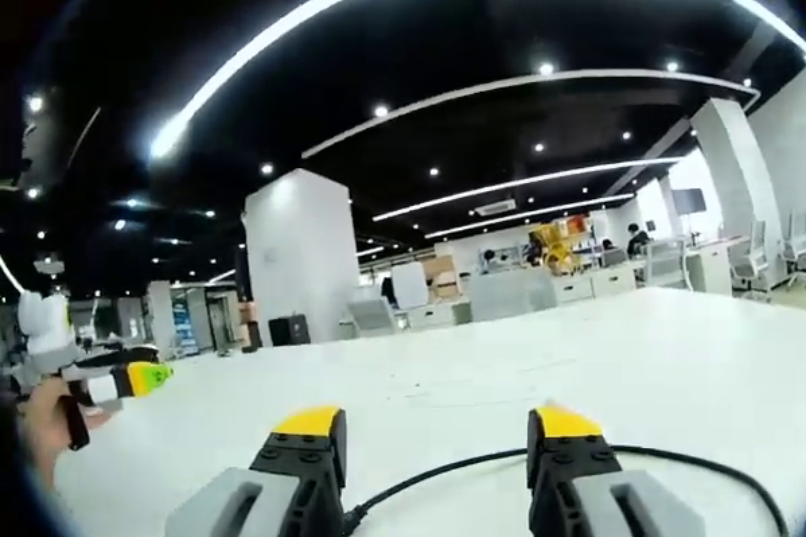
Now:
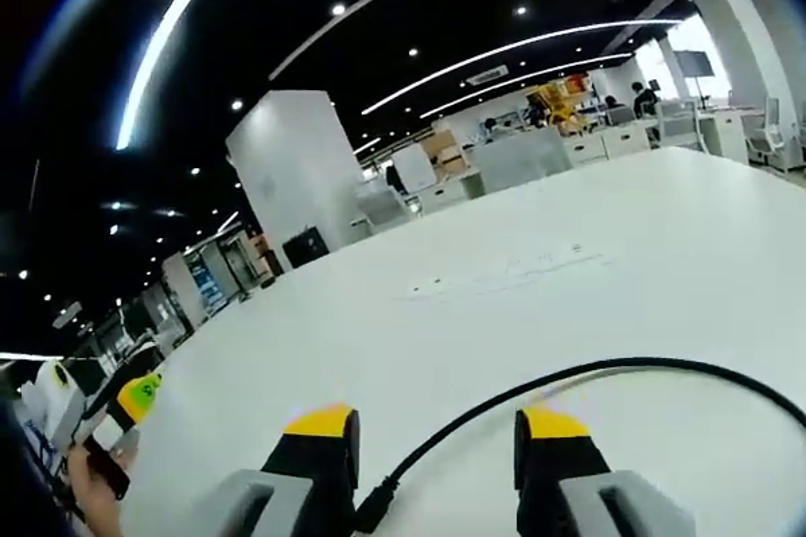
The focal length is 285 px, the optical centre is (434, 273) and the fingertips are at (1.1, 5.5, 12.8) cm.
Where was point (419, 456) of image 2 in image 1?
[388, 495]
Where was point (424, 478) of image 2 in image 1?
[380, 520]
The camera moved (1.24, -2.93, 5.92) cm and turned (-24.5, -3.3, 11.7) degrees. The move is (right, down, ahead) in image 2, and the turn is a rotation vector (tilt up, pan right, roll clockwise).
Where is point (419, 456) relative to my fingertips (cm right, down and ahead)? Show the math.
In image 1: (388, 495)
Lens distortion: too large to triangulate
Depth by eye ≈ 14.0 cm
Right of the camera ≈ -0.9 cm
Down from the camera ≈ 10.6 cm
Offset = (right, down, depth) − fingertips = (-0.9, 10.6, 14.0) − (1.1, 5.5, 12.8) = (-2.0, 5.1, 1.2) cm
Between the fingers? no
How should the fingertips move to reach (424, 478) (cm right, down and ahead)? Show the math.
In image 1: (380, 520)
Lens distortion: too large to triangulate
Depth by eye ≈ 14.0 cm
Right of the camera ≈ -0.6 cm
Down from the camera ≈ 12.4 cm
Offset = (right, down, depth) − fingertips = (-0.6, 12.4, 14.0) − (1.1, 5.5, 12.8) = (-1.7, 6.9, 1.2) cm
Between the fingers? no
